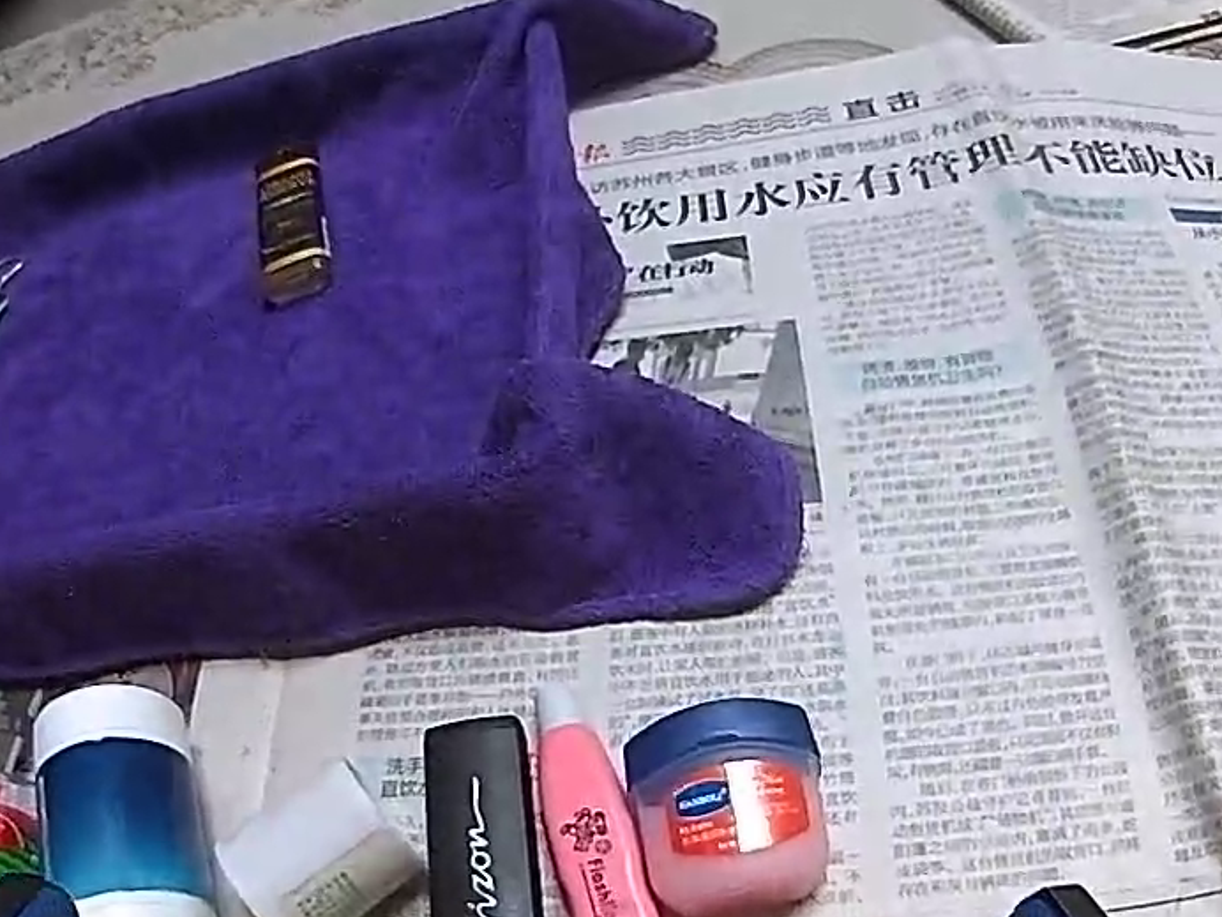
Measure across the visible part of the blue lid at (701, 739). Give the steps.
Real span ≈ 3.5 cm
Opposite edges: (623, 751), (811, 724)
Span in pixels = √((811 - 623)² + (751 - 724)²) = 190 px
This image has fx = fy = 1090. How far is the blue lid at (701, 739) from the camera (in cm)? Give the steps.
Distance = focal length · real span / span in pixels = 1090 · 3.5 / 190 = 20.1 cm
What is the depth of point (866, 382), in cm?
25.2
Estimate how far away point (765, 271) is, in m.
0.28
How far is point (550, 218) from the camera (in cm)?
25.8
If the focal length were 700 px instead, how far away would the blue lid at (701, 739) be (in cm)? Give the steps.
Distance = focal length · real span / span in pixels = 700 · 3.5 / 190 = 12.9 cm
